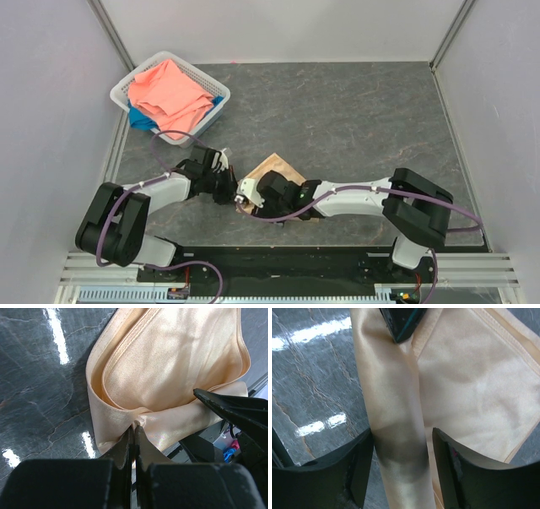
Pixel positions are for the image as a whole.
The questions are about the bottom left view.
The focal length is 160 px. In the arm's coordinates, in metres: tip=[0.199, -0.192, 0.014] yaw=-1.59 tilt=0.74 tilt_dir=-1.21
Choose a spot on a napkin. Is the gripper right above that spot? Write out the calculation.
Napkin: pixel (175, 362)
Spot straight below the gripper: (127, 423)
Offset right in the picture: about 0.061 m
Offset up in the picture: about 0.045 m
Picture right, in the arm's axes = (cos(yaw), sin(yaw)) = (cos(-1.59), sin(-1.59)) = (-0.019, -1.000)
Picture up, in the arm's axes = (-sin(yaw), cos(yaw)) = (1.000, -0.019)
Move = offset right * picture right + offset up * picture up = 0.061 * (-0.019, -1.000) + 0.045 * (1.000, -0.019) = (0.044, -0.062) m
Goal = tip + move = (0.199, -0.192) + (0.044, -0.062) = (0.243, -0.254) m
Distance to move = sqrt(0.044^2 + (-0.062)^2) = 0.076 m
Lined up (within 0.02 m)? 0.076 >= 0.02, so no
